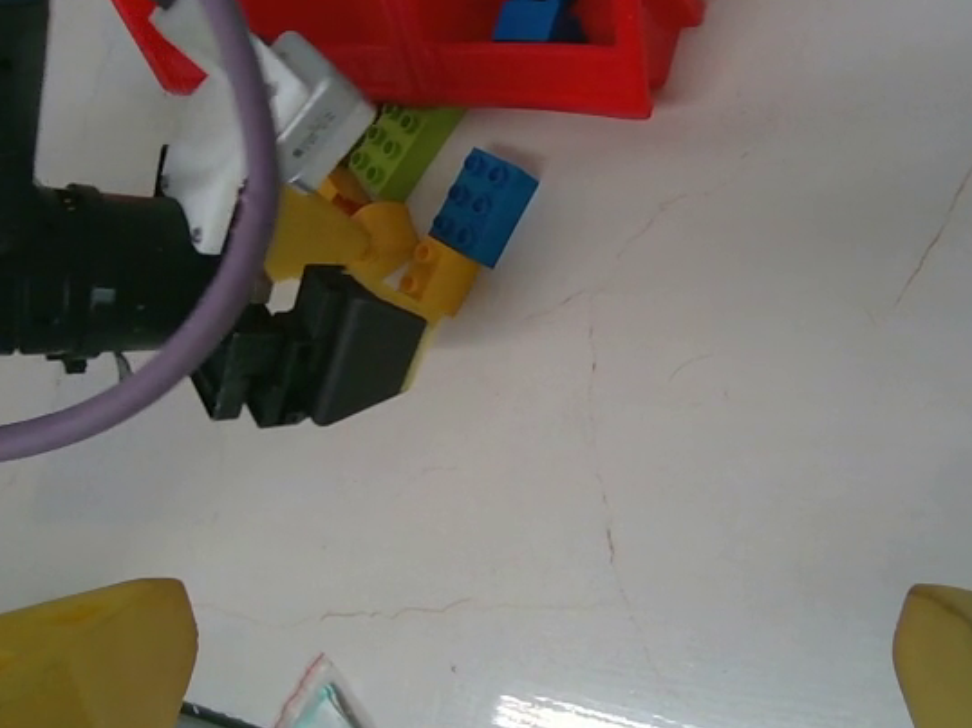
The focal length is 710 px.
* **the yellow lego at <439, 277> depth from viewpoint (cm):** 33.9
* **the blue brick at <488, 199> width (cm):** 3.6
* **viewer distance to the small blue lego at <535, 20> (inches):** 12.4
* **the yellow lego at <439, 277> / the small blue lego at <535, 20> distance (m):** 0.123
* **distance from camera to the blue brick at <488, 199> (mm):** 332
